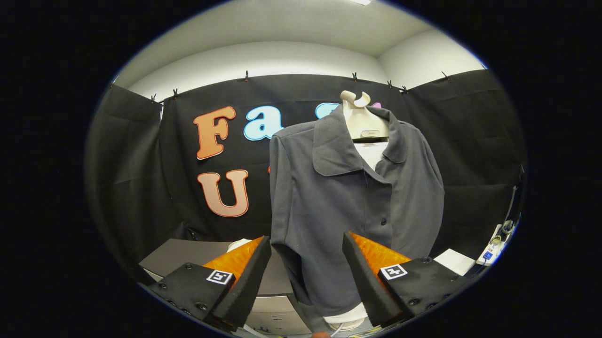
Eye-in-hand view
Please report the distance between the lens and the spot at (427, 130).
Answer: 39.2 inches
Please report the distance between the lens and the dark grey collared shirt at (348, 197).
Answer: 10.9 inches
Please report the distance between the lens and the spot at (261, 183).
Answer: 34.6 inches
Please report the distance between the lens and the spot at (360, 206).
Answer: 10.9 inches
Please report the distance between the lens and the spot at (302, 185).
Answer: 10.9 inches
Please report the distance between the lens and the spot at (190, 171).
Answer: 30.5 inches
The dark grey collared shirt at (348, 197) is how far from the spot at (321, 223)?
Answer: 3.0 inches
